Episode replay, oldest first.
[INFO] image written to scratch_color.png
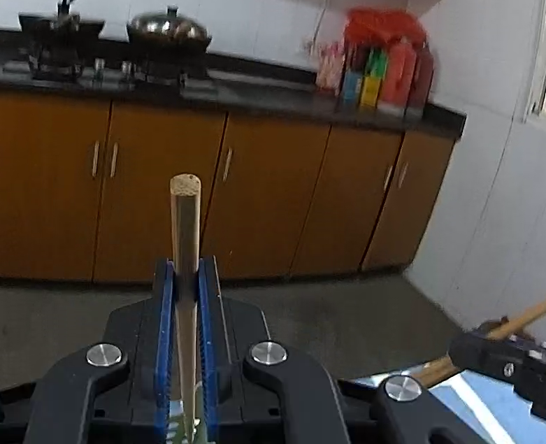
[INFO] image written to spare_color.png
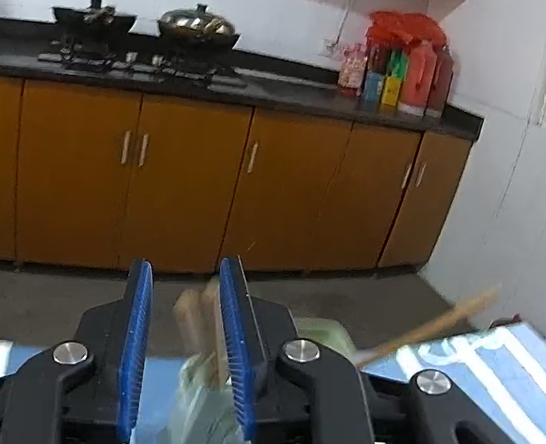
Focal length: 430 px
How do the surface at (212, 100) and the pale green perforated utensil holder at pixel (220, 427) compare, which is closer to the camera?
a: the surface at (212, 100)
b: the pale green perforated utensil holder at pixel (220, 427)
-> b: the pale green perforated utensil holder at pixel (220, 427)
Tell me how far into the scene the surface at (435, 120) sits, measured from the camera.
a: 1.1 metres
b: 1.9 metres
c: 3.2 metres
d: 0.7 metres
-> b: 1.9 metres
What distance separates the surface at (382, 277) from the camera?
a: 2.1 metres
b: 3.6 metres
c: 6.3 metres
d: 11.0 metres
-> a: 2.1 metres
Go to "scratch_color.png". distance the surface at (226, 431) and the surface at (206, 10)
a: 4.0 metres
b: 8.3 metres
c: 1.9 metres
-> c: 1.9 metres
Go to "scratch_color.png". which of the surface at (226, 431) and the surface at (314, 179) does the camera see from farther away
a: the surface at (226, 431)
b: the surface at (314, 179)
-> b: the surface at (314, 179)
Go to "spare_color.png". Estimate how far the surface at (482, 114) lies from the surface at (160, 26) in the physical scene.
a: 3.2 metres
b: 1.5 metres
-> b: 1.5 metres
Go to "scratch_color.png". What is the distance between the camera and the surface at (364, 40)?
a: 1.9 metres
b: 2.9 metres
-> a: 1.9 metres
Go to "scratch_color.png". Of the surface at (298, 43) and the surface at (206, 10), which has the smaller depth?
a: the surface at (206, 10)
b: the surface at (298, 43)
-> a: the surface at (206, 10)
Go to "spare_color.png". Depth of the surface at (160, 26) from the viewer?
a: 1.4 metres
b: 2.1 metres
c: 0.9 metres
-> a: 1.4 metres
